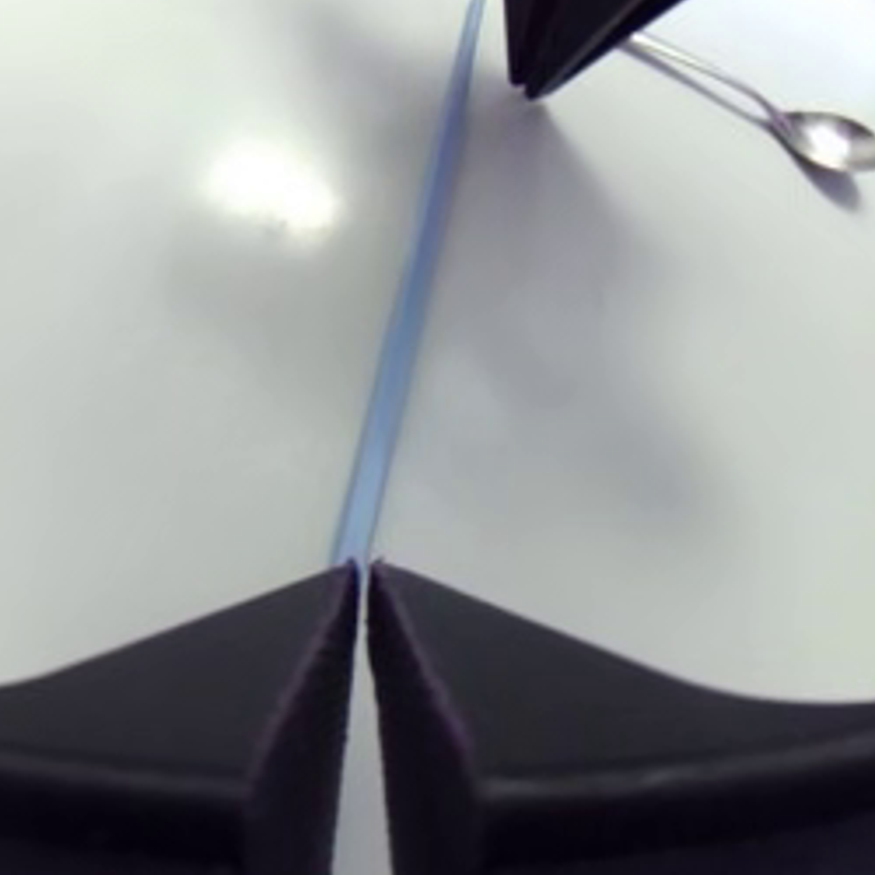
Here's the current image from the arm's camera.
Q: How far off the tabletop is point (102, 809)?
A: Roughly 106 mm
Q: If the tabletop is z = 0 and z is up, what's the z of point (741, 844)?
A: Roughly 112 mm
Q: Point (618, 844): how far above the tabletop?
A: Roughly 110 mm
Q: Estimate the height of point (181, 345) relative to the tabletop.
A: Roughly 0 mm
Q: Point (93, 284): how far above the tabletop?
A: Roughly 0 mm
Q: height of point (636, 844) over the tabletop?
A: Roughly 110 mm
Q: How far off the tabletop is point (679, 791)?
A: Roughly 113 mm
